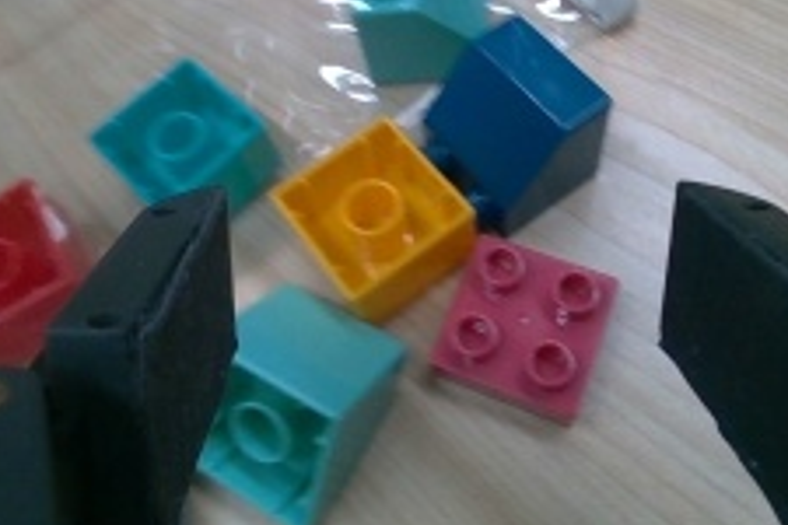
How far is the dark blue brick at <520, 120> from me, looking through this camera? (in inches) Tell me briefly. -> I'd say 6.3 inches.
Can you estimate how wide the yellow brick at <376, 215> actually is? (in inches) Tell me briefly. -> That'd be about 1.2 inches.
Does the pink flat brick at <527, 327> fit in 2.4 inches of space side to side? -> yes
